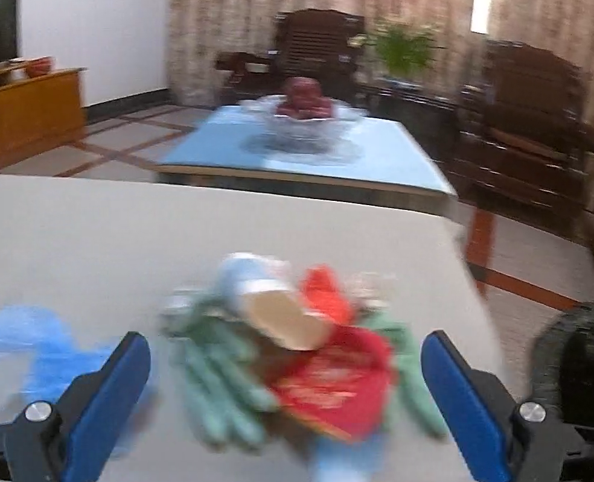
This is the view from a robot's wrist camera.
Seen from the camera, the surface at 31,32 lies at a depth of 2.067 m.
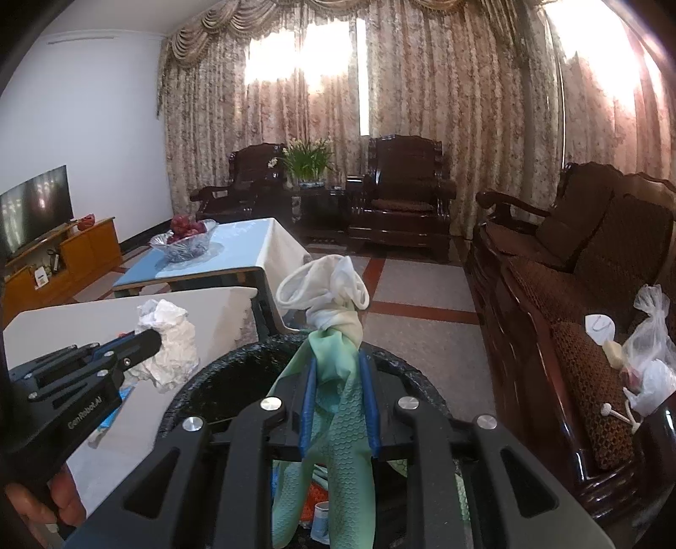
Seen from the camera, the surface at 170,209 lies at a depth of 3.378 m.
